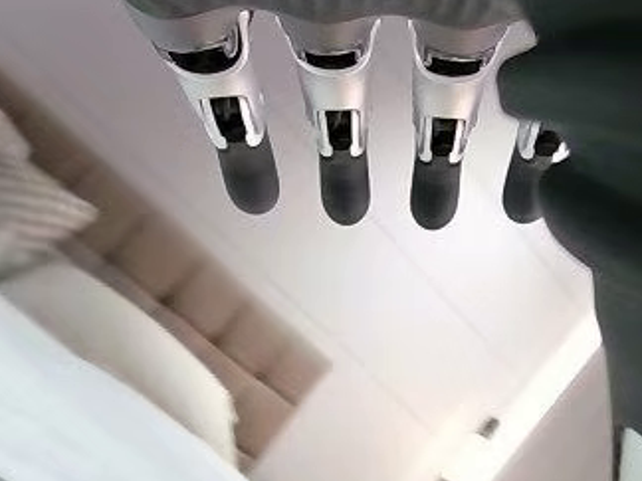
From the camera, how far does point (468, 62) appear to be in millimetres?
146

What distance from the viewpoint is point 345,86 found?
0.166 meters

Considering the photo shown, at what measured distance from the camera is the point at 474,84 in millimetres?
151

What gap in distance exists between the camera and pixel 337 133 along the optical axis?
0.597ft

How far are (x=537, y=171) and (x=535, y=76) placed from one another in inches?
3.15

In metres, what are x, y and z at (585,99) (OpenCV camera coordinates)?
(0.024, -0.013, 0.058)

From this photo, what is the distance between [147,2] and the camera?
0.328 ft

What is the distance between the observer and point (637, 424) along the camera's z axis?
0.067m

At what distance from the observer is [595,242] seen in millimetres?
63

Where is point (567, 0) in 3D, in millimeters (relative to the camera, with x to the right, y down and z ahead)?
(22, -21, 57)

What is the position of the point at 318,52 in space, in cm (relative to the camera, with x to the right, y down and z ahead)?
(0.0, -4.3, 15.5)

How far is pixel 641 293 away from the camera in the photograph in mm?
60

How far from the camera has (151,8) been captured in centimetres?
10.1
